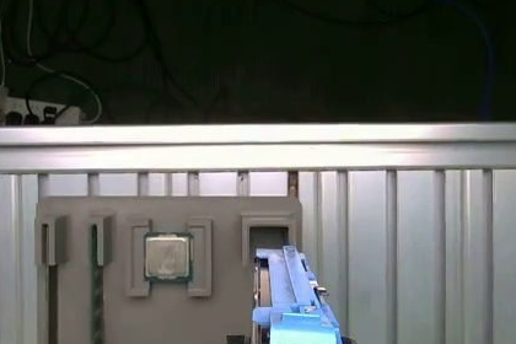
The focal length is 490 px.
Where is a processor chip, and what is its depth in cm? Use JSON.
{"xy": [168, 250], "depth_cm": 36.7}
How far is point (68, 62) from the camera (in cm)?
121.8
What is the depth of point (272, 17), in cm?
122.6
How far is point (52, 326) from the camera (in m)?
0.370
